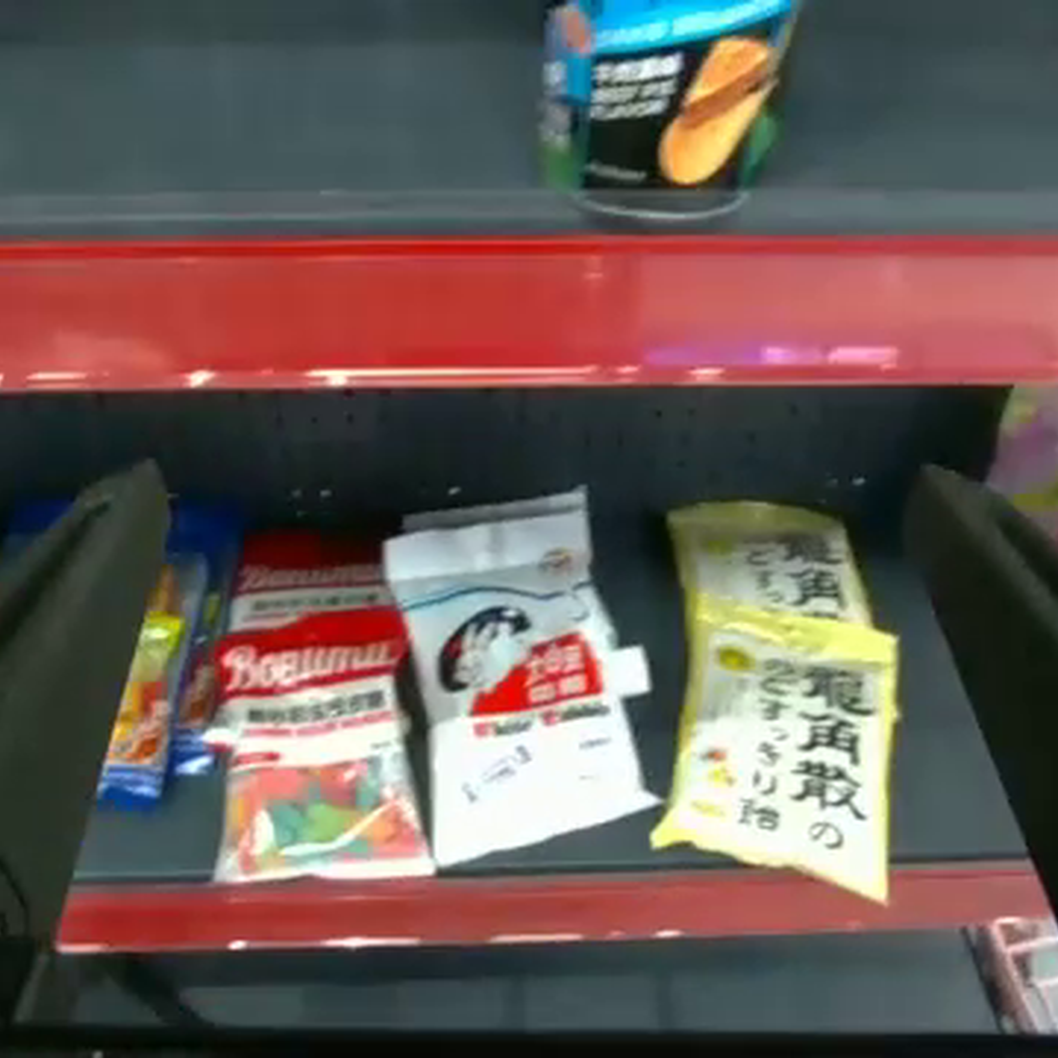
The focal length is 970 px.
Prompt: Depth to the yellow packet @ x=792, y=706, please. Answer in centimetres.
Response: It's 62.7 centimetres away.

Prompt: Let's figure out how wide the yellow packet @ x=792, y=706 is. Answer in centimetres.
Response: Somewhere near 12.8 centimetres.

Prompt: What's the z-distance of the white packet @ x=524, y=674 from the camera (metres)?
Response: Roughly 0.621 metres from the viewpoint.

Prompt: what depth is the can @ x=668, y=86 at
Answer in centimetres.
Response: That's 24.3 centimetres.

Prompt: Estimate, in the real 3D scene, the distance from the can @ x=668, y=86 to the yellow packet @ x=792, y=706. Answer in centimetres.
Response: About 47.4 centimetres.

